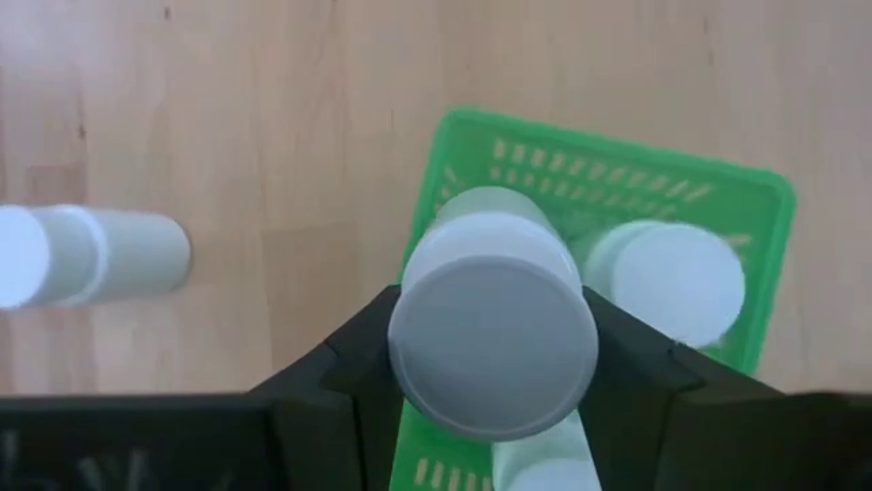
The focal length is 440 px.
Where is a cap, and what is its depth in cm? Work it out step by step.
Position in the image: (492, 332)
Edge pixels: (399, 300), (584, 393)
Apparent span = √((584 − 399)² + (393 − 300)²) = 207 px
Real span ≈ 3.7 cm
Distance = focal length × real span / apparent span = 440 × 3.7 / 207 = 7.9 cm
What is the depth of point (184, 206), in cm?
21.7
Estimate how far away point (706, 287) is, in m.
0.121
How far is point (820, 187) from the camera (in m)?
0.184
